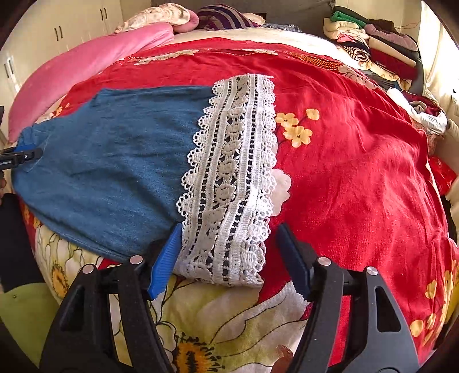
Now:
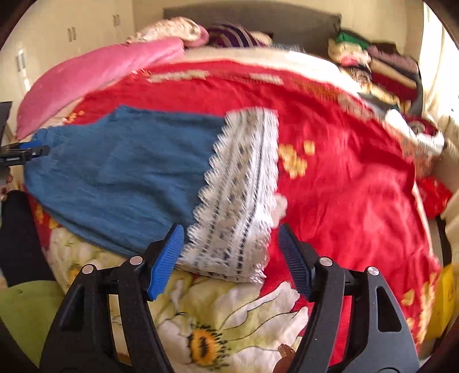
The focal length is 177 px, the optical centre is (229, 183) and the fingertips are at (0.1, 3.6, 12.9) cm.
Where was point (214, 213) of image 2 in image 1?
[201, 203]
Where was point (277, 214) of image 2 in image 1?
[279, 196]
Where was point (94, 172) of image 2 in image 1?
[73, 161]
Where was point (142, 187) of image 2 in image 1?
[119, 174]
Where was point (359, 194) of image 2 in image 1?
[374, 167]
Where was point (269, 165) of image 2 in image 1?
[265, 136]
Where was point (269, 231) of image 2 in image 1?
[266, 221]
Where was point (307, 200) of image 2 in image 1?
[315, 177]
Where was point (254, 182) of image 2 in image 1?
[246, 159]
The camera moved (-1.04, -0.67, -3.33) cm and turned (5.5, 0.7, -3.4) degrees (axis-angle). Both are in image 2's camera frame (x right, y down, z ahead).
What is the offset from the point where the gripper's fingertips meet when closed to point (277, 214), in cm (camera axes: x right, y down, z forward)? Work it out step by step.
In image 1: (279, 196)
Lens distortion: small
Without the rotation = (279, 196) rotated by (-5.5, -0.7, 3.4) degrees = (276, 216)
Disparity in y = 216 − 214 = 2 px, too small to triangulate
Depth ≈ 16.0 cm
Right of the camera ≈ 4.6 cm
Down from the camera ≈ 2.9 cm
Offset = (right, down, depth) − fingertips = (4.6, 2.9, 16.0) − (0.1, 3.6, 12.9) = (4.5, -0.7, 3.1) cm
Between the fingers? no
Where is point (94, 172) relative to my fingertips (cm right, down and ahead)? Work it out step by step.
In image 1: (73, 161)
Lens distortion: too large to triangulate
Depth ≈ 18.6 cm
Right of the camera ≈ -18.0 cm
Down from the camera ≈ -1.5 cm
Offset = (right, down, depth) − fingertips = (-18.0, -1.5, 18.6) − (0.1, 3.6, 12.9) = (-18.1, -5.1, 5.7) cm
Between the fingers? no
